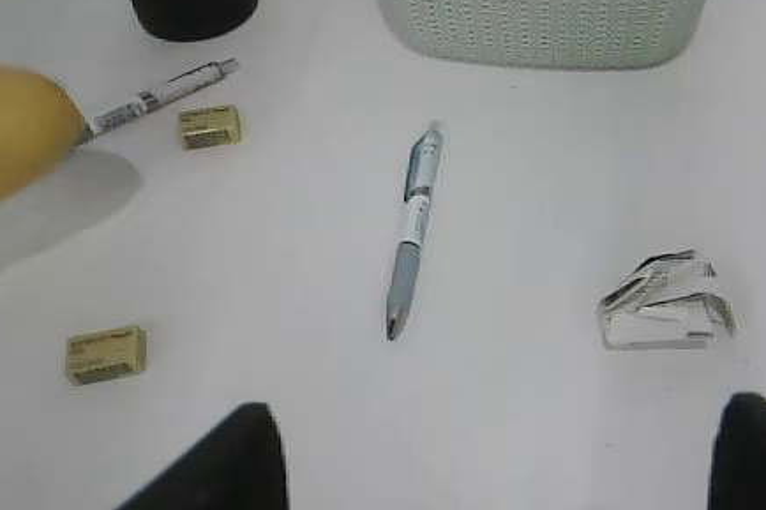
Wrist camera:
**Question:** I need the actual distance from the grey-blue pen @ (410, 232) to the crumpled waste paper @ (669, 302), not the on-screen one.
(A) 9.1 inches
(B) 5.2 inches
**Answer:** B

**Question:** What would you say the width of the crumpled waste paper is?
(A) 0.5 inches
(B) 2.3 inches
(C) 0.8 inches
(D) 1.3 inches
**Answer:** B

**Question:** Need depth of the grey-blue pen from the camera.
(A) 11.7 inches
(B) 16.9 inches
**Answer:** B

